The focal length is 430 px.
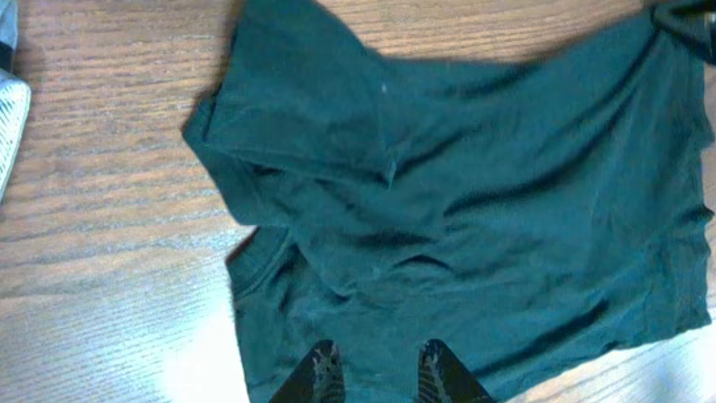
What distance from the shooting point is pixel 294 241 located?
12.07 inches

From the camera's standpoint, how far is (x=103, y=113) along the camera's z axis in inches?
10.34

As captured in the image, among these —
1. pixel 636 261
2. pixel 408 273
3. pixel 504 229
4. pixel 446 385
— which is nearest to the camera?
pixel 446 385

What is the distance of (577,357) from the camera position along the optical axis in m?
0.415

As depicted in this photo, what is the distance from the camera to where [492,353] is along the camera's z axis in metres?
0.377

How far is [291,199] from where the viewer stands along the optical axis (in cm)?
30.4

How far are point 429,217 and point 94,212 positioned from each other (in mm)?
231

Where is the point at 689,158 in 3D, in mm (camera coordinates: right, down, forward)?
(372, -48, 457)

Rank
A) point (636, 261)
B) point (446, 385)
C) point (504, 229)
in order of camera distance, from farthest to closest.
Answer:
point (636, 261) > point (504, 229) > point (446, 385)

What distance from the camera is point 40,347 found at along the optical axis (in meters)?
0.258

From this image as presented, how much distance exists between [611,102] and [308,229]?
0.326 meters

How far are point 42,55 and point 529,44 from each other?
14.04 inches

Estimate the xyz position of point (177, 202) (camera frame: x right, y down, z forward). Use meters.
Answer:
(-0.115, 0.001, 0.279)

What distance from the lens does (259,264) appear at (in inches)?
11.80

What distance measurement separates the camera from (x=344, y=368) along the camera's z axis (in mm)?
327

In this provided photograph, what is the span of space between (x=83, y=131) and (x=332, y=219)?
0.534ft

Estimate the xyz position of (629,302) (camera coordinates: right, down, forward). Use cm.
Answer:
(29.0, 10.7, 43.6)

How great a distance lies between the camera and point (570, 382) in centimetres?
41.5

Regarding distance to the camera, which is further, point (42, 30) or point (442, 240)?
point (442, 240)

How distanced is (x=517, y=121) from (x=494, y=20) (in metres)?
0.088

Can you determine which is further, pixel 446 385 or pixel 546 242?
pixel 546 242

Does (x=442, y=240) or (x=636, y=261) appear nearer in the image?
(x=442, y=240)

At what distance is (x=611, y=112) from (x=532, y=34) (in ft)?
0.393
